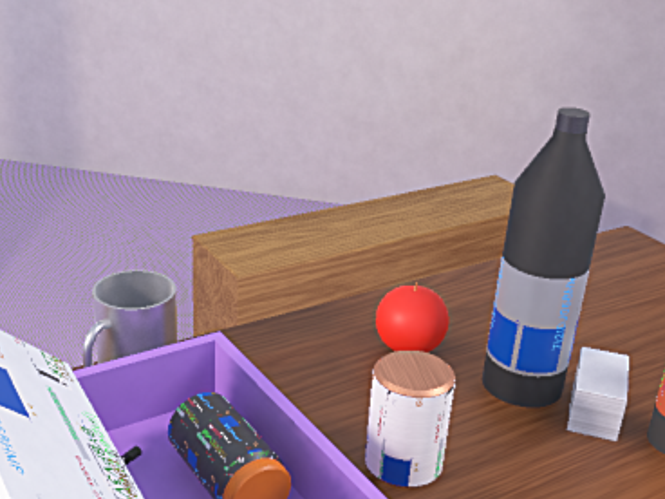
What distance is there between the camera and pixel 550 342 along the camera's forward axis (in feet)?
3.099

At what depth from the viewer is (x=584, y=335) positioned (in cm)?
112.4

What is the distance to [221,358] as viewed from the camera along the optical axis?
91.6 cm

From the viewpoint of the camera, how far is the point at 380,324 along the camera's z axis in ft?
3.409

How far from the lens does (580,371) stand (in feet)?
3.130

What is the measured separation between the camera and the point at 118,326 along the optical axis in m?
0.911

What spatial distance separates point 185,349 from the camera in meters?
0.905

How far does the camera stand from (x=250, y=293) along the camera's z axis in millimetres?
1889

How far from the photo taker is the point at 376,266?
2.053 meters
